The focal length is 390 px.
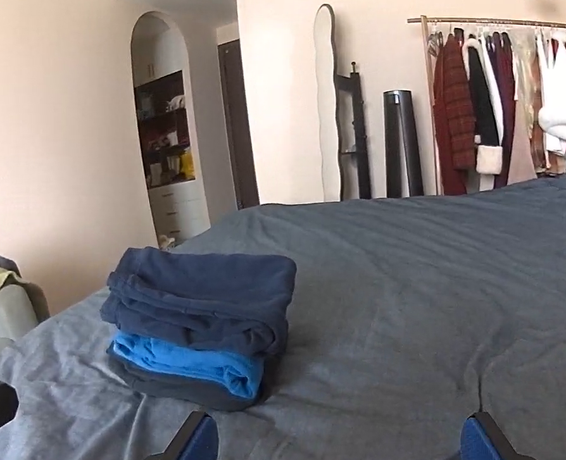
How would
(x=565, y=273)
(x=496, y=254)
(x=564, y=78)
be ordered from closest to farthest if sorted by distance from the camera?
(x=565, y=273)
(x=496, y=254)
(x=564, y=78)

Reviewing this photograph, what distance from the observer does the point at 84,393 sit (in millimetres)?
465

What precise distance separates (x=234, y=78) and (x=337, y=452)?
3.71 metres

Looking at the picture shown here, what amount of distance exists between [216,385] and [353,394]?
15.3 centimetres

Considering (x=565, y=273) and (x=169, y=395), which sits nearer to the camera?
(x=169, y=395)

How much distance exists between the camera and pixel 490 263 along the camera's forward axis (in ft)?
2.34

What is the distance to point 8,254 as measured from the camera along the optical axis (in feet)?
5.26

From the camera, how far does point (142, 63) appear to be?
3.34 m

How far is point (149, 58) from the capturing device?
3.30 meters

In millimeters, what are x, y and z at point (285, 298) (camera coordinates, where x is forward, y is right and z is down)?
(460, 2, 82)

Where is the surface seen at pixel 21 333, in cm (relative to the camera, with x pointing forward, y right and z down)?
(97.9, -81.6, 26.4)

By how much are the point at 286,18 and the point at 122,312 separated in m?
1.91

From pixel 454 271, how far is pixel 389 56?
1399mm

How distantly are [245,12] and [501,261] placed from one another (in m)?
1.94

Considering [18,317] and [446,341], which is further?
[18,317]

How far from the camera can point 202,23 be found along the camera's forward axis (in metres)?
3.23

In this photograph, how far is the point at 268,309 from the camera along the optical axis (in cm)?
43.4

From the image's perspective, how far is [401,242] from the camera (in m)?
0.91

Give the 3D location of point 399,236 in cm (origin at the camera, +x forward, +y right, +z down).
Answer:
(97.0, 29.6, 1.2)

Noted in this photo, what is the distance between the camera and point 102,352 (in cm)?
58.2

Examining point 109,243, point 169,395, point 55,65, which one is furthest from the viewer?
point 109,243

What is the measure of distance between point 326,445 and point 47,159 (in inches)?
83.27
